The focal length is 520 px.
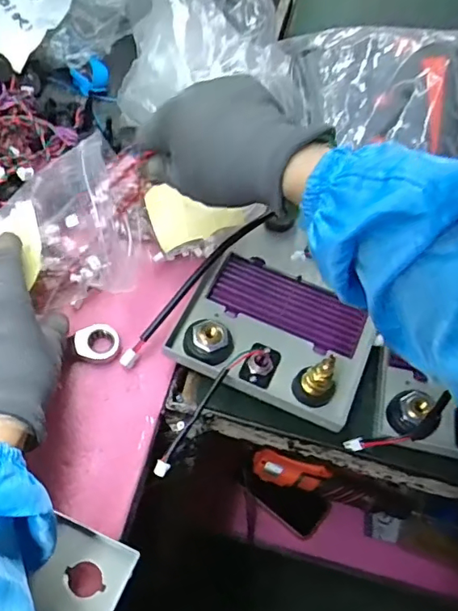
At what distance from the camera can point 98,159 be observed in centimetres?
44.7

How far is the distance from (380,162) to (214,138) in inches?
4.10

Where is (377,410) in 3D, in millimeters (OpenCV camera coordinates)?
(119, 86, 426)

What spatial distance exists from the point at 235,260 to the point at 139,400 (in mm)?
162

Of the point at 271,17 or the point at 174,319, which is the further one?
the point at 271,17

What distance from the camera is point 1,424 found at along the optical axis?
0.283 metres

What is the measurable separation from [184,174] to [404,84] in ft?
1.027

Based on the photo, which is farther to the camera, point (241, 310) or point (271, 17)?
point (271, 17)

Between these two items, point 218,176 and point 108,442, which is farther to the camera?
point 108,442

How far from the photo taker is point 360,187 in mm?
311

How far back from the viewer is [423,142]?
21.89 inches

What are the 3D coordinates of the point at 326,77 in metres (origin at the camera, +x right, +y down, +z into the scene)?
(0.095, -0.226, 0.596)

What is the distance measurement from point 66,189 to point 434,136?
354 mm

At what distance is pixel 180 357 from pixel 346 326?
152 millimetres

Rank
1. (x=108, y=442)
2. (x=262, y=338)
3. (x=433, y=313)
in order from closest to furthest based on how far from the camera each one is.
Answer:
(x=433, y=313) < (x=108, y=442) < (x=262, y=338)

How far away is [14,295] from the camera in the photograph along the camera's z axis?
0.348m

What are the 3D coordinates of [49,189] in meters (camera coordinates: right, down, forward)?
(-0.160, -0.100, 0.471)

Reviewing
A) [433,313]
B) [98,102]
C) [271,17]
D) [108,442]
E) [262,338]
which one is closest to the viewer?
[433,313]

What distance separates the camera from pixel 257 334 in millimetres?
436

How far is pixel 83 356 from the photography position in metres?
0.415

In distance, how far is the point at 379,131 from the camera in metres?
0.555

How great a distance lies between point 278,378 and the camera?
0.417 m

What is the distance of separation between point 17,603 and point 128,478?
15.1 centimetres
